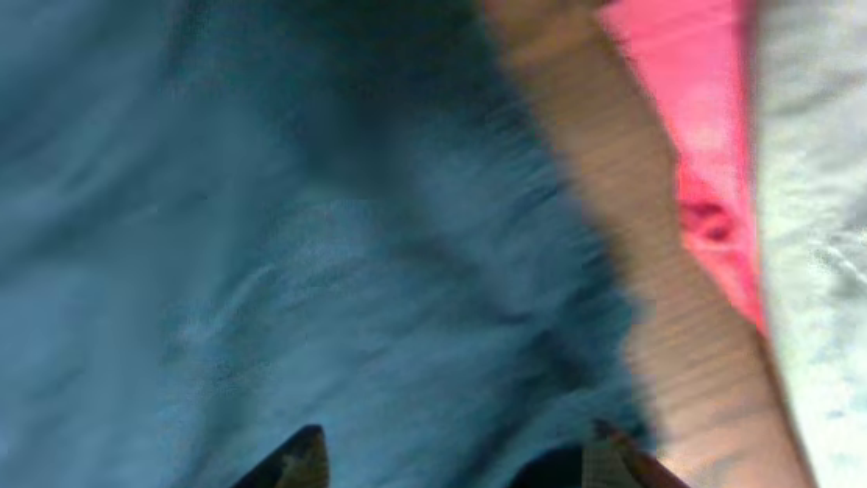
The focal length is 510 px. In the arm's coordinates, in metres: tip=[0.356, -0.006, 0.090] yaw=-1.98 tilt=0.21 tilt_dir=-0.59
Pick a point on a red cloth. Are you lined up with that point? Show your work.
Red cloth: at (683, 141)
Where the gripper would land: (443, 311)
Offset right in the picture ~ 0.079 m
Offset up in the picture ~ 0.064 m
Picture right, in the arm's axes = (cos(yaw), sin(yaw)) = (cos(-1.98), sin(-1.98)) = (-0.398, -0.917)
Picture up, in the arm's axes = (-sin(yaw), cos(yaw)) = (0.917, -0.398)
Move = offset right * picture right + offset up * picture up = 0.079 * (-0.398, -0.917) + 0.064 * (0.917, -0.398) = (0.027, -0.098) m
Goal = tip + move = (0.356, -0.006) + (0.027, -0.098) = (0.383, -0.104) m
Distance to move = sqrt(0.027**2 + (-0.098)**2) = 0.102 m
Lined up (within 0.02 m)? 0.102 >= 0.02, so no
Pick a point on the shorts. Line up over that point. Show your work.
Shorts: at (270, 234)
Where the gripper would land: (443, 311)
Offset right in the picture ~ -0.063 m
Offset up in the picture ~ 0.030 m
Picture right, in the arm's axes = (cos(yaw), sin(yaw)) = (cos(-1.98), sin(-1.98)) = (-0.398, -0.917)
Picture up, in the arm's axes = (-sin(yaw), cos(yaw)) = (0.917, -0.398)
Move = offset right * picture right + offset up * picture up = -0.063 * (-0.398, -0.917) + 0.030 * (0.917, -0.398) = (0.053, 0.046) m
Goal = tip + move = (0.356, -0.006) + (0.053, 0.046) = (0.409, 0.040) m
Distance to move = sqrt(0.053**2 + 0.046**2) = 0.070 m
Lined up before moving (within 0.02 m)? 0.070 >= 0.02, so no
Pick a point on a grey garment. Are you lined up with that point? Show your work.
Grey garment: at (861, 234)
Where the gripper would land: (443, 311)
Offset right in the picture ~ 0.139 m
Offset up in the picture ~ 0.033 m
Picture right, in the arm's axes = (cos(yaw), sin(yaw)) = (cos(-1.98), sin(-1.98)) = (-0.398, -0.917)
Picture up, in the arm's axes = (-sin(yaw), cos(yaw)) = (0.917, -0.398)
Move = offset right * picture right + offset up * picture up = 0.139 * (-0.398, -0.917) + 0.033 * (0.917, -0.398) = (-0.025, -0.141) m
Goal = tip + move = (0.356, -0.006) + (-0.025, -0.141) = (0.331, -0.147) m
Distance to move = sqrt((-0.025)**2 + (-0.141)**2) = 0.143 m
Lined up (within 0.02 m)? 0.143 >= 0.02, so no
